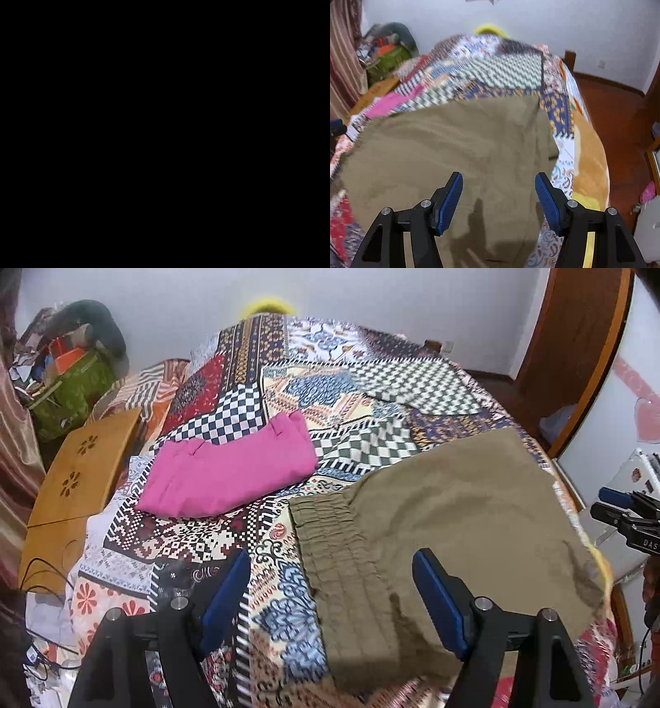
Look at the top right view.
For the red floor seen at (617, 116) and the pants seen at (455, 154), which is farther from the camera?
red floor
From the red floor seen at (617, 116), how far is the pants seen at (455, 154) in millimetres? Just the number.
1458
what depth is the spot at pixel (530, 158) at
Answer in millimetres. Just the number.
213
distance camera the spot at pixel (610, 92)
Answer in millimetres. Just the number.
1215
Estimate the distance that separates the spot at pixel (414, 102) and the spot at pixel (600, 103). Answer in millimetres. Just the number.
1483
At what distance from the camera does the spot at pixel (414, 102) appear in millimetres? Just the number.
323
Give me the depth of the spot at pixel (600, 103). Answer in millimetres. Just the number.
1113
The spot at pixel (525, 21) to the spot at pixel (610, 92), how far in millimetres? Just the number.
1202
